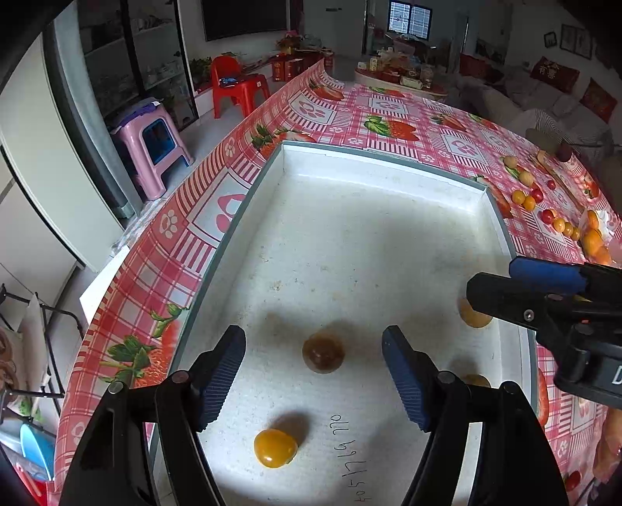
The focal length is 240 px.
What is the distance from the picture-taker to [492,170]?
0.877ft

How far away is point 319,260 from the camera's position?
16.8 centimetres

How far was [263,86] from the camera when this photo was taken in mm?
1494

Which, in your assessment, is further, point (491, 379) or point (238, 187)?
point (238, 187)

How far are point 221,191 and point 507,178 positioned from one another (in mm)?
395

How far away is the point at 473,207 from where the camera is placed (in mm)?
198

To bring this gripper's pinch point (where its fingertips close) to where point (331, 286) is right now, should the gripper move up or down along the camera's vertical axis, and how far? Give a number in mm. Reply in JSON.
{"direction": "up", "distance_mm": 21}

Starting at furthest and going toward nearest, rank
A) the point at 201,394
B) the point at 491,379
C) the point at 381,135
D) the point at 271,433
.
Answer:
the point at 381,135 > the point at 491,379 > the point at 271,433 > the point at 201,394

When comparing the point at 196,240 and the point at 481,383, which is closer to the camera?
the point at 481,383

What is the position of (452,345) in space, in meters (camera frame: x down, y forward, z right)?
(0.052, 0.133, 0.092)

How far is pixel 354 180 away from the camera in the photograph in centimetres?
21.6

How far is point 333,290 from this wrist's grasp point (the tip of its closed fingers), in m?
0.034

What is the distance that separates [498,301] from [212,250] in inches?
7.06

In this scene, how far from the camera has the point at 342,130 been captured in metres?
0.291

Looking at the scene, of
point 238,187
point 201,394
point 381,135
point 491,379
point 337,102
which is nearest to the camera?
point 201,394

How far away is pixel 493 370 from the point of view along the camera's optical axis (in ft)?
0.398

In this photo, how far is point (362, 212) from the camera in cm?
19.5

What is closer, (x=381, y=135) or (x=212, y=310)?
(x=212, y=310)

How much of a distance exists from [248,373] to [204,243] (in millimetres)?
97

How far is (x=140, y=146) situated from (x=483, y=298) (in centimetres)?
131.3

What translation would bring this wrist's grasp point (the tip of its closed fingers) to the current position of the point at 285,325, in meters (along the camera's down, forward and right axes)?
(0.001, 0.011, -0.017)

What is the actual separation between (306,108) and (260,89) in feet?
5.894

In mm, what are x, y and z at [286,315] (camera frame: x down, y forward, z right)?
(30, 145, -16)

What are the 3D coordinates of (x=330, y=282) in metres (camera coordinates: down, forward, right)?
(0.011, 0.158, 0.011)

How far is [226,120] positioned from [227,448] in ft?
6.551

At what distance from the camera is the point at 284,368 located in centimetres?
12.6

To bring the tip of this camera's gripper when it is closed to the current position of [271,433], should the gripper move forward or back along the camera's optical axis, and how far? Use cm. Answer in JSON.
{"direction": "back", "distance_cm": 3.6}
